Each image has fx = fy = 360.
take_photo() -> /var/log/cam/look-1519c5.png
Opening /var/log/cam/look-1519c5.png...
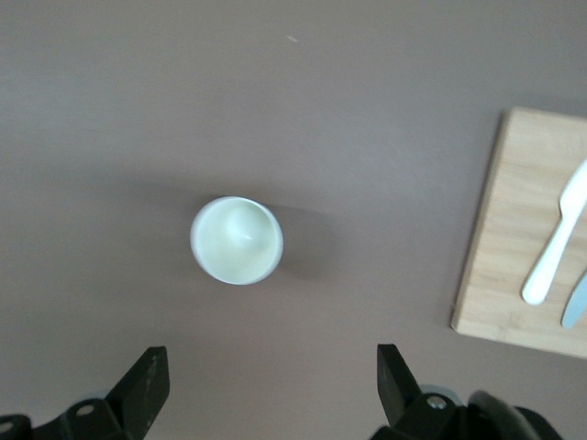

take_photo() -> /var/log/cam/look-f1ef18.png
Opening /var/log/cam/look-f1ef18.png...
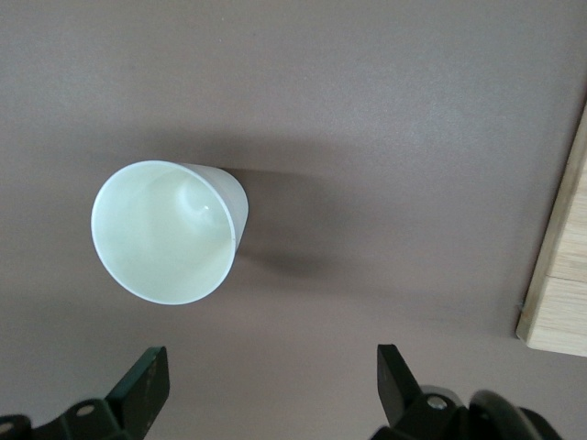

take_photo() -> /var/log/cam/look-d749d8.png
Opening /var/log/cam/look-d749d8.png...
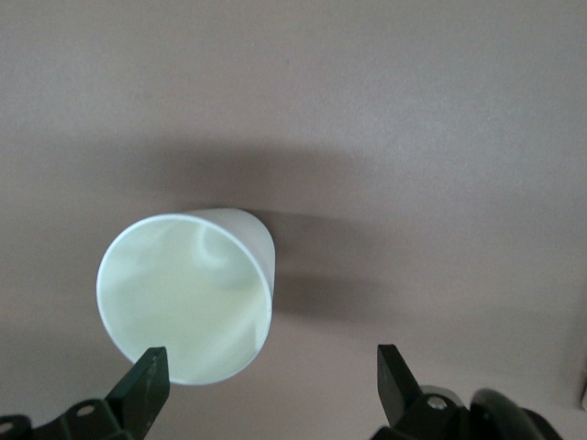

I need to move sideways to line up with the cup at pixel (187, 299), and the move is 4.9 cm to the left.
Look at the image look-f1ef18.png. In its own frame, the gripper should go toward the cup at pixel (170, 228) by 7.3 cm to the left and 4.6 cm up.
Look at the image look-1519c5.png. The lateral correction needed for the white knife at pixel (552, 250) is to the right.
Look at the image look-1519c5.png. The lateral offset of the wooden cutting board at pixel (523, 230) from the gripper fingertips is 24.3 cm to the right.
